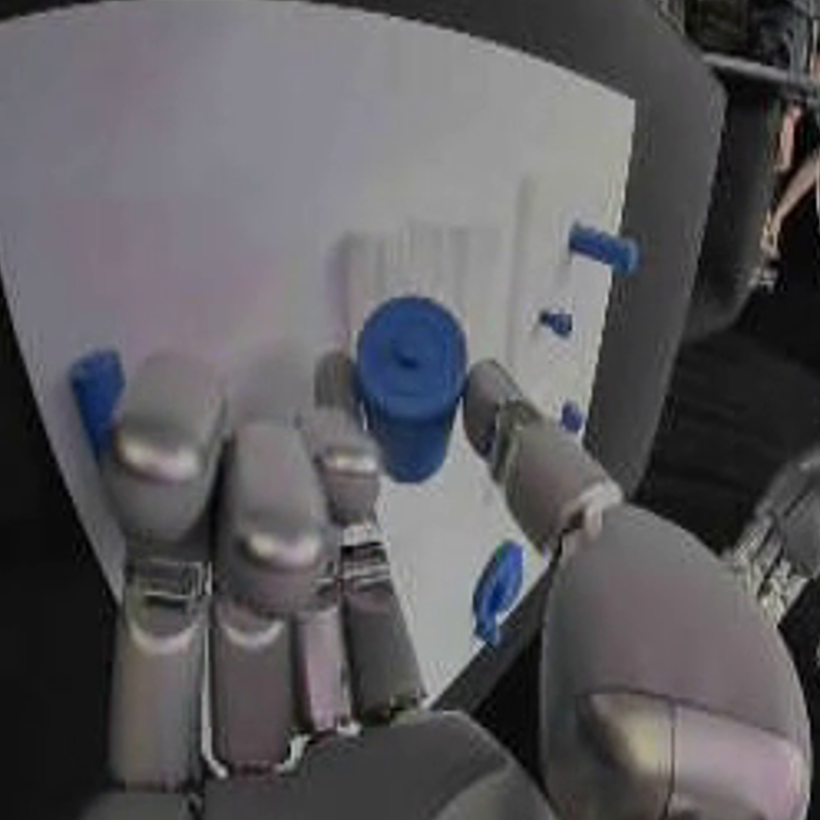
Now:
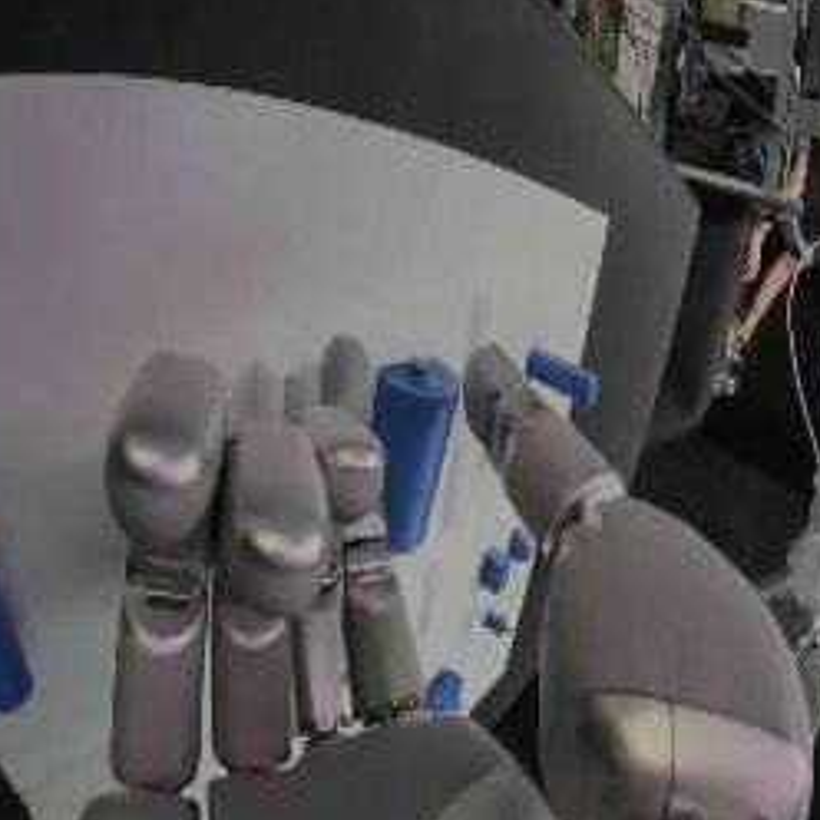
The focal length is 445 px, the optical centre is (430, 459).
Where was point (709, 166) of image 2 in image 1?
[734, 53]
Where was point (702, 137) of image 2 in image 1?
[725, 24]
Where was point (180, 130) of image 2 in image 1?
[240, 40]
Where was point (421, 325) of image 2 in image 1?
[466, 208]
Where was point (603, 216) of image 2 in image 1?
[630, 101]
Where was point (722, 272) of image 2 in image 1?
[753, 160]
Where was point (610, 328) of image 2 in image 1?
[642, 215]
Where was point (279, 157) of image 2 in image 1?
[330, 57]
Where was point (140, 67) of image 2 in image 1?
out of view
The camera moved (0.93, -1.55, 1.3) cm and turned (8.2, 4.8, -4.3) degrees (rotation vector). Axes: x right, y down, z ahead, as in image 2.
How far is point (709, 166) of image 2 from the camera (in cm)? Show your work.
Match in image 1: (734, 53)
Lens distortion: too large to triangulate
Depth: about 101.1 cm
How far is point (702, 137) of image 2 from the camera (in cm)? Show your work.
Match in image 1: (725, 24)
Lens distortion: too large to triangulate
Depth: about 98.9 cm
